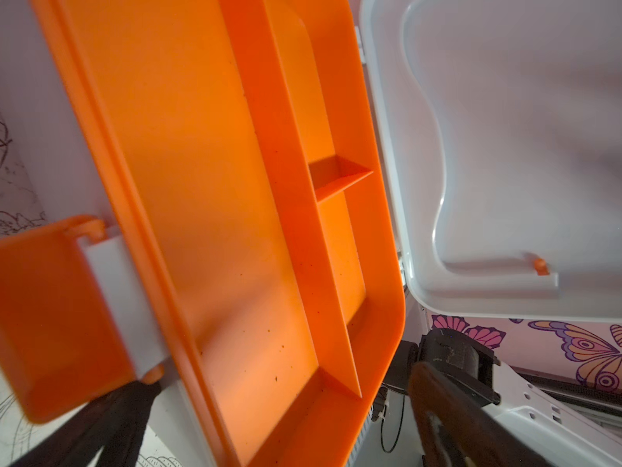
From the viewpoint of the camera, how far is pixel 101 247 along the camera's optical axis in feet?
0.191

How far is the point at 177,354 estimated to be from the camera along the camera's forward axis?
6.9 centimetres

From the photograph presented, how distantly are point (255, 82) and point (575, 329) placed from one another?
2.558 feet

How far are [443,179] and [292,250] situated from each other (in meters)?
0.127

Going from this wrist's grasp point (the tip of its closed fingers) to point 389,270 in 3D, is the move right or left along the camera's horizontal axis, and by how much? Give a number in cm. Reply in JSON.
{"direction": "right", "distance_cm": 6.2}

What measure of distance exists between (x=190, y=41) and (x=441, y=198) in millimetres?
184

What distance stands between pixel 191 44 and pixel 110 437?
0.123 metres

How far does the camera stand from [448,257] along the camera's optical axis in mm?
244

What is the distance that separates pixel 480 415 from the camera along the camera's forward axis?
0.238 ft

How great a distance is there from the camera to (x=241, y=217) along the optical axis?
0.113m

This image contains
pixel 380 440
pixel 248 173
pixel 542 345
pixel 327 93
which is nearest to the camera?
pixel 248 173

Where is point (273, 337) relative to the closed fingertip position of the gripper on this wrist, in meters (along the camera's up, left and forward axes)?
(-0.002, 0.010, 0.041)

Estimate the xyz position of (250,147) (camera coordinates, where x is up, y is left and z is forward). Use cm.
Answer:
(3.6, 2.8, 11.5)

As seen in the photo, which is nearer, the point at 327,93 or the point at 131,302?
the point at 131,302

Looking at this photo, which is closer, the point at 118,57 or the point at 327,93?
the point at 118,57

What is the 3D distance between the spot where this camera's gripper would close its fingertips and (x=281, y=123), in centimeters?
9.4

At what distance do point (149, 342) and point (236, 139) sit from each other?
0.078 meters

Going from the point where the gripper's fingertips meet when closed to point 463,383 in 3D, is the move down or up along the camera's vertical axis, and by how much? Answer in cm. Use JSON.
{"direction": "down", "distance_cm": 11.5}

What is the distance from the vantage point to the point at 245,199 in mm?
114

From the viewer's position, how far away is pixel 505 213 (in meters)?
0.192

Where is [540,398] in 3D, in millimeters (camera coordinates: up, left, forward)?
(-184, -271, 345)

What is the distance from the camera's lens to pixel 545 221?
0.601ft

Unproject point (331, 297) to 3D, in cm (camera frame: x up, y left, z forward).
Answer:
(-3.1, -1.0, 14.0)

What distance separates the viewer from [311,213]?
0.120m

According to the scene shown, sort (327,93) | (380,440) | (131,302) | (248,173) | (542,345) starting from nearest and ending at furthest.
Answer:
(131,302) < (248,173) < (327,93) < (380,440) < (542,345)

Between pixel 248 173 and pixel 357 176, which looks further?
pixel 357 176
